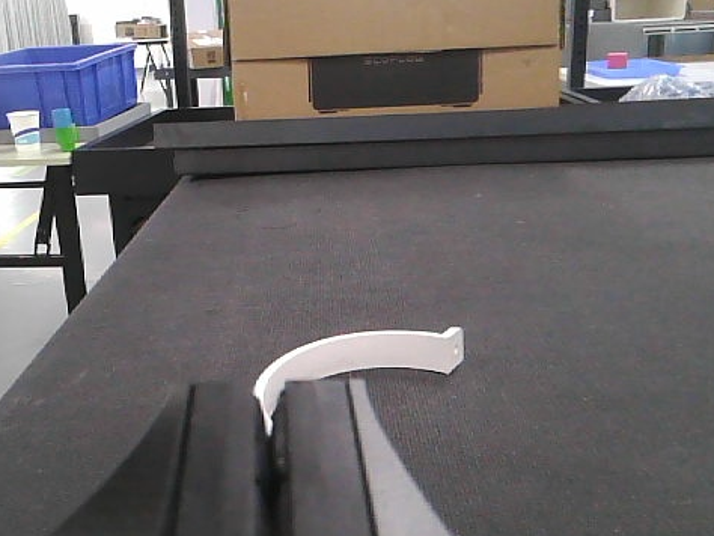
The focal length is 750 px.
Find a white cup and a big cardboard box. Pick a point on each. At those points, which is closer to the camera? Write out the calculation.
White cup: pixel (23, 122), depth ~ 167.1 cm
Big cardboard box: pixel (445, 32), depth ~ 106.0 cm
Depths: 106.0 < 167.1
Answer: big cardboard box
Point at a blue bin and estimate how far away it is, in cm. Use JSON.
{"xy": [86, 79], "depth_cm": 176.5}
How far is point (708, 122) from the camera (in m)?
1.021
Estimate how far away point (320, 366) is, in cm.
49.7
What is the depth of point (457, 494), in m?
0.369
